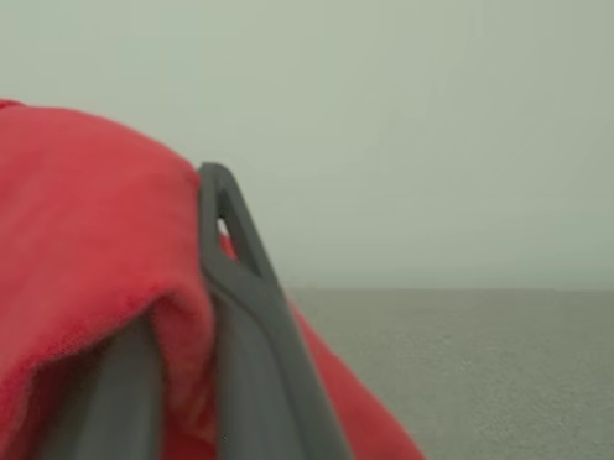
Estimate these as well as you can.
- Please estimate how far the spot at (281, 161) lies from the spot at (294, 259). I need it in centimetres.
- 11.6 cm
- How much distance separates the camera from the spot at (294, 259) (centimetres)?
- 68.2 cm
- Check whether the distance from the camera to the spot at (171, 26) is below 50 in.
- yes
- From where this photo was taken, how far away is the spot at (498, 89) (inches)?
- 25.1 in
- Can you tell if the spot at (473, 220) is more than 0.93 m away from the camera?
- no
